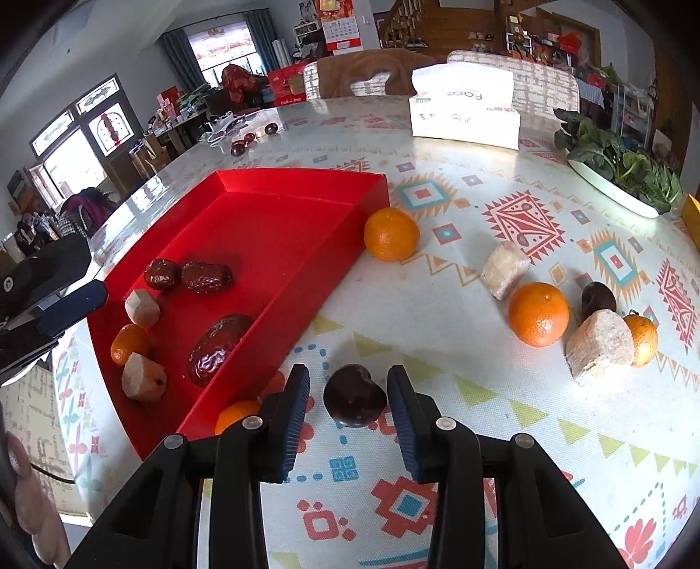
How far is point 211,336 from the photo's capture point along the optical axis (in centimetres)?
13.3

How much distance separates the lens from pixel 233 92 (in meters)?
2.401

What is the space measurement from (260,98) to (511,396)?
13.062 feet

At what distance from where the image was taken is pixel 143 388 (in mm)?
129

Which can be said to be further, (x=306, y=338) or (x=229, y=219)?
(x=229, y=219)

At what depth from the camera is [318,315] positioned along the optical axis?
0.163 m

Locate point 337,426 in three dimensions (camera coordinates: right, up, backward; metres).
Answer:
(-0.004, -0.061, -0.121)

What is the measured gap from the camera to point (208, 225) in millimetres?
263

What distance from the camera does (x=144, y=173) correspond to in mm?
3096

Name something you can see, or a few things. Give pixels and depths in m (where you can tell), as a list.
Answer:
- small orange [236, 415]
- red tray [280, 184]: 0.244 m
- dark chestnut [355, 402]: 0.105 m
- table [438, 315]: 0.146 m

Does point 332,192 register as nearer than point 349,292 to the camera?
No

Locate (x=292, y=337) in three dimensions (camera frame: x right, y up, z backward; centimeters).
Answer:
(-3.1, -2.0, -14.9)

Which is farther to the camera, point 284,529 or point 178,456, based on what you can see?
point 284,529

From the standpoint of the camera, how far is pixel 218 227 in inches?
9.96

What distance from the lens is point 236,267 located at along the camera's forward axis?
0.670ft

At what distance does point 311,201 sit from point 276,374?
0.163 m

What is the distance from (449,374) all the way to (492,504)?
0.071m

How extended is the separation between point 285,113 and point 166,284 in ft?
1.983
